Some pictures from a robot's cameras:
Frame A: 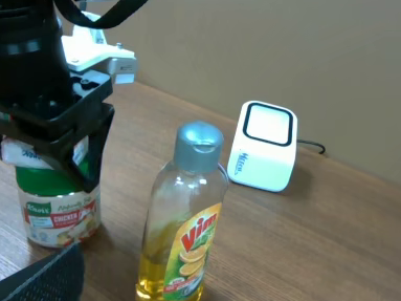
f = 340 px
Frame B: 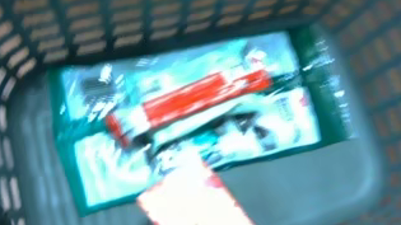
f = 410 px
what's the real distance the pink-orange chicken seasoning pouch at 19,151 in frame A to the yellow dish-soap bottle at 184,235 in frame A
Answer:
They're about 144 millimetres apart.
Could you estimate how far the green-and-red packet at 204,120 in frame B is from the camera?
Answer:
Around 405 millimetres.
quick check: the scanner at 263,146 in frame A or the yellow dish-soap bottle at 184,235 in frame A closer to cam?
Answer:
It's the yellow dish-soap bottle.
